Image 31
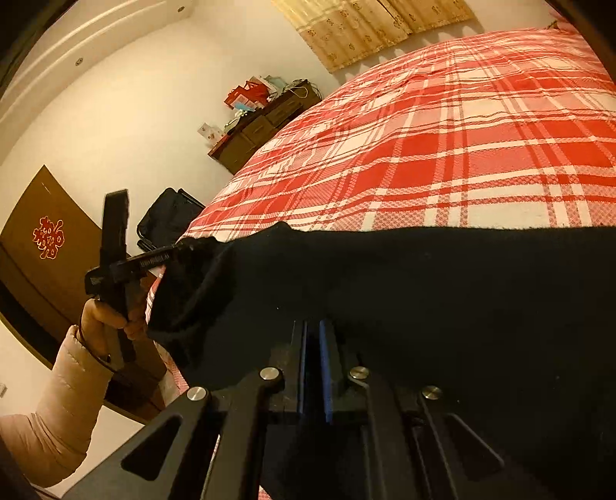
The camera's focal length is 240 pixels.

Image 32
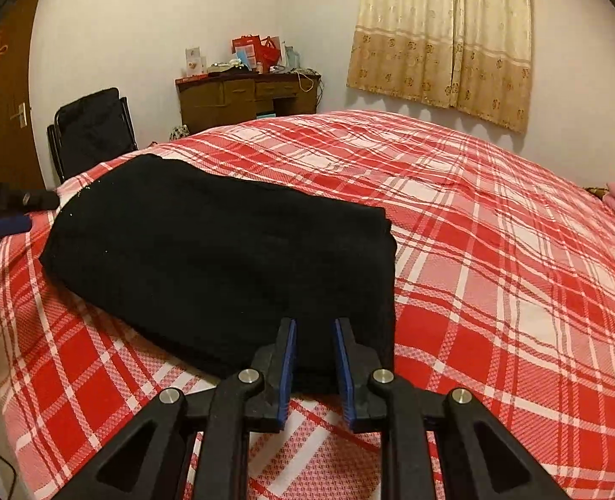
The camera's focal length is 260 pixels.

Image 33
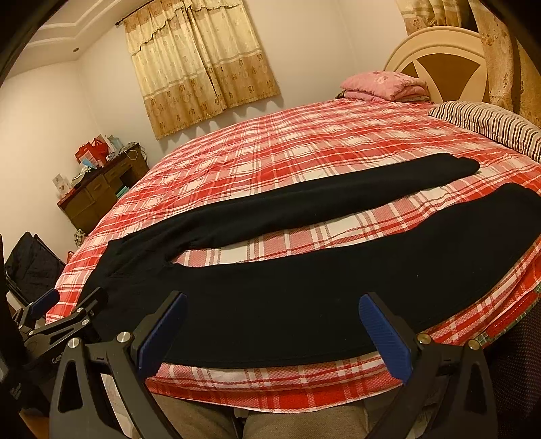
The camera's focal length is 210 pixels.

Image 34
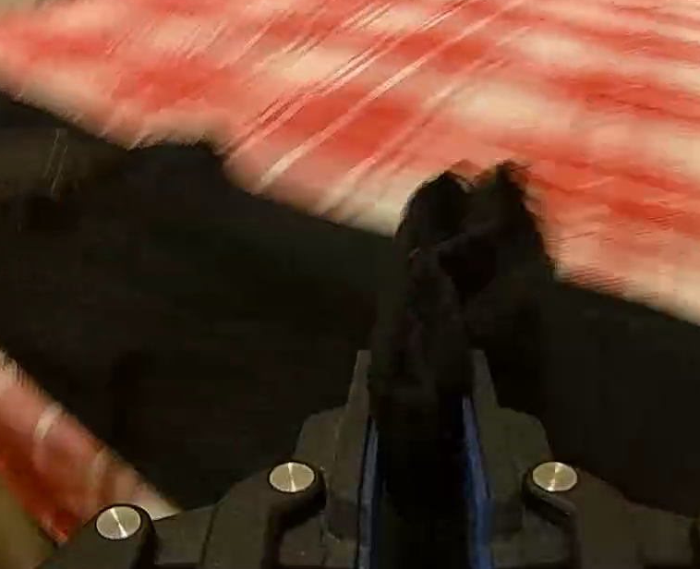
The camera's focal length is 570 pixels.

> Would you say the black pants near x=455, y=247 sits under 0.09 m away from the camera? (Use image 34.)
No
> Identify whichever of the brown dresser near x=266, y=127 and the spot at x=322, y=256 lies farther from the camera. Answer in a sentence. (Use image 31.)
Out of the brown dresser near x=266, y=127 and the spot at x=322, y=256, the one further from the camera is the brown dresser near x=266, y=127.
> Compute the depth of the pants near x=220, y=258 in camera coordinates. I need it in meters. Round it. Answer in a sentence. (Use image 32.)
The pants near x=220, y=258 sit 0.15 m from the camera.
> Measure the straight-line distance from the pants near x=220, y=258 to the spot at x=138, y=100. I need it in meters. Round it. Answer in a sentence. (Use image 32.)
The vector from the pants near x=220, y=258 to the spot at x=138, y=100 has a length of 1.98 m.
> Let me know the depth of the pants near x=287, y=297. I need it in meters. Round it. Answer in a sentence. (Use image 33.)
The pants near x=287, y=297 have a depth from the camera of 0.22 m.
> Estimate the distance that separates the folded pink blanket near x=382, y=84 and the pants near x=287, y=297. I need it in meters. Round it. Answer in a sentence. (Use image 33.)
The distance of the folded pink blanket near x=382, y=84 from the pants near x=287, y=297 is about 1.30 m.
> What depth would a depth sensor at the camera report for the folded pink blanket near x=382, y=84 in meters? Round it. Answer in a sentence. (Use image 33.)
The camera sees the folded pink blanket near x=382, y=84 at a depth of 0.86 m.
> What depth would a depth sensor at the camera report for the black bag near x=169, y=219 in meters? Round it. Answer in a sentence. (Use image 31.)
Looking through the camera, the black bag near x=169, y=219 is about 1.61 m away.
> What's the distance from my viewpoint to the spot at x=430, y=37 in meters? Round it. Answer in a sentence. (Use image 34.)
Looking through the camera, the spot at x=430, y=37 is about 0.48 m away.
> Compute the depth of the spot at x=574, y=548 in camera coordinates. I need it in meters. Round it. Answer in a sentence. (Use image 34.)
The camera sees the spot at x=574, y=548 at a depth of 0.06 m.
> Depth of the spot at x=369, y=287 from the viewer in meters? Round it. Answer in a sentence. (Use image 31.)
The range from the camera to the spot at x=369, y=287 is 0.11 m.
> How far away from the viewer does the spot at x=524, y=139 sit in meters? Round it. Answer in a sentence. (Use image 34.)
The spot at x=524, y=139 has a depth from the camera of 0.34 m.
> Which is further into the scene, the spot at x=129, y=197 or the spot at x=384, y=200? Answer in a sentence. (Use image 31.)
Between the spot at x=129, y=197 and the spot at x=384, y=200, the more distant from the lens is the spot at x=129, y=197.
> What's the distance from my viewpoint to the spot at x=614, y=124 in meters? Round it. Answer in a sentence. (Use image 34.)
Relative to the camera, the spot at x=614, y=124 sits at a depth of 0.35 m.
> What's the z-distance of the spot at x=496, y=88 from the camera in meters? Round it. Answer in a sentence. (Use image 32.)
The distance from the camera to the spot at x=496, y=88 is 1.23 m.
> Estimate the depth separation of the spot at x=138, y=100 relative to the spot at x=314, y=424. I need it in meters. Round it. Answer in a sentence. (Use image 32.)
The offset in depth of the spot at x=138, y=100 relative to the spot at x=314, y=424 is 1.25 m.
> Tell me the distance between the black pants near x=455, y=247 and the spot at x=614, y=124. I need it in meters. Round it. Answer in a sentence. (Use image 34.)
The real-world distance between the black pants near x=455, y=247 and the spot at x=614, y=124 is approximately 0.27 m.
